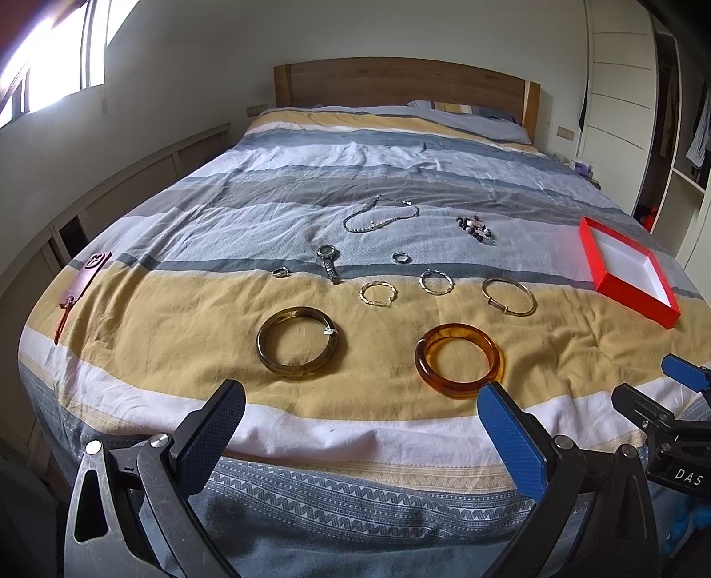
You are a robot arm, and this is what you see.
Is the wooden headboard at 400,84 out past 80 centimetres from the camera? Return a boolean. True
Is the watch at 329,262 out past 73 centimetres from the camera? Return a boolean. False
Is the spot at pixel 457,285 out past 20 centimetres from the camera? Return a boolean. True
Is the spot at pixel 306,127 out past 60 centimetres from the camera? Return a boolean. True
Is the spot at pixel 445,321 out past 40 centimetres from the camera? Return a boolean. False
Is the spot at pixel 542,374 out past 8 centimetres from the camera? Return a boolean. True
